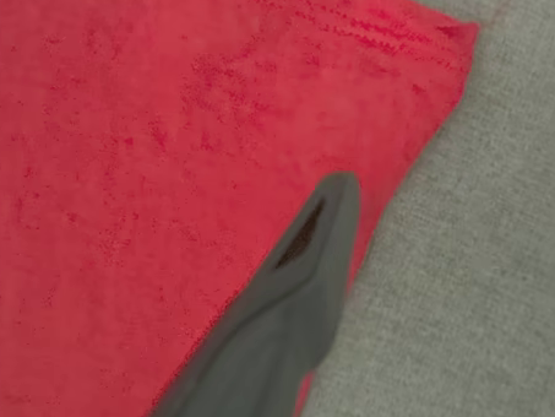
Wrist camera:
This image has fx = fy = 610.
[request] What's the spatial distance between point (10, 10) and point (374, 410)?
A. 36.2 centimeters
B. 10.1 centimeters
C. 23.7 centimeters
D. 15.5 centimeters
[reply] D
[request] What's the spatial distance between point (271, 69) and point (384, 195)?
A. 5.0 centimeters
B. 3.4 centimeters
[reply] A
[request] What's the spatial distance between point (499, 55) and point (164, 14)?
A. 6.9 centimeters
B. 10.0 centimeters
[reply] B
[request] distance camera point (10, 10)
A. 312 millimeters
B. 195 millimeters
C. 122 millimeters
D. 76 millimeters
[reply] B
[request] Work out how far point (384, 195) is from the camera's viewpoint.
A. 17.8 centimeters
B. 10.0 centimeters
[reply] A
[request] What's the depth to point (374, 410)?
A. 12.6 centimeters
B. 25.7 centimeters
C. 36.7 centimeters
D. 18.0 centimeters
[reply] D
